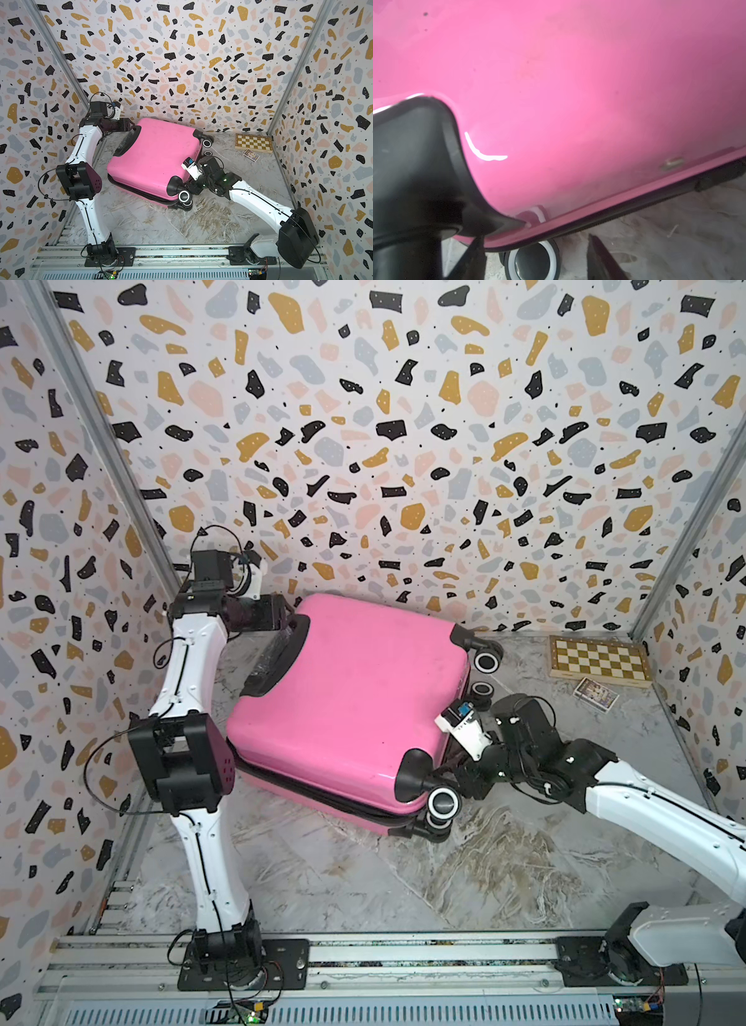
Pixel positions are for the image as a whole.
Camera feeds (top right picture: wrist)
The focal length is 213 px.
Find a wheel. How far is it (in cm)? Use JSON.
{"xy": [532, 269], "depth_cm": 23.3}
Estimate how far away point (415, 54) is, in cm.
9.1
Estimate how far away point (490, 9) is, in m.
0.092
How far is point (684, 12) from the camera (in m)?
0.081
